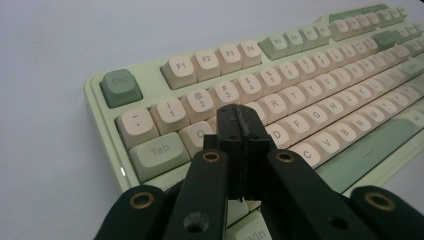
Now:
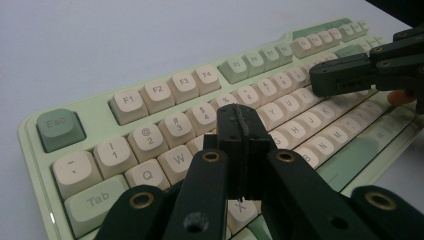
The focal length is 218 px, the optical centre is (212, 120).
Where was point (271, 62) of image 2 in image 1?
[310, 42]
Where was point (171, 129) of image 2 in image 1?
[220, 95]
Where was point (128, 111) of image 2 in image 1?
[181, 76]
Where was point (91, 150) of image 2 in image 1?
[149, 108]
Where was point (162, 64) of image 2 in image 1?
[200, 40]
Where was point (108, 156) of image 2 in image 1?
[166, 114]
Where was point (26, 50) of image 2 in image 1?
[75, 20]
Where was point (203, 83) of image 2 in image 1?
[247, 56]
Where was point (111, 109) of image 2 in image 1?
[163, 75]
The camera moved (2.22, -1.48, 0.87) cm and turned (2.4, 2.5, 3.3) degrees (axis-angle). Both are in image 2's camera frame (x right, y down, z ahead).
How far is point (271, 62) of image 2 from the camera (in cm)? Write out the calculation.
Same point in image 1: (310, 42)
Lens distortion: small
Corrected for the turn = (310, 42) rotated by (-2.4, -2.5, -3.3) degrees = (293, 48)
Parallax in x = 293 - 271 = 22 px
Pixels from centre = 293 - 212 = 81 px
Depth = (focal length * move right - pixels from centre * move ahead) / parallax = (218 * 2.22 - 81 * 0.87) / 22 = (483.96 - 70.47) / 22 = 413.49 / 22 = 18.8 cm
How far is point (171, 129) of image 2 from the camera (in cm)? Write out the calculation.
Same point in image 1: (220, 95)
Lens distortion: small
Corrected for the turn = (220, 95) rotated by (-2.4, -2.5, -3.3) degrees = (209, 104)
Parallax in x = 209 - 171 = 38 px
Pixels from centre = 209 - 212 = -3 px
Depth = (focal length * move right - pixels from centre * move ahead) / parallax = (218 * 2.22 - (-3) * 0.87) / 38 = (483.96 - (-2.61)) / 38 = 486.57 / 38 = 12.8 cm
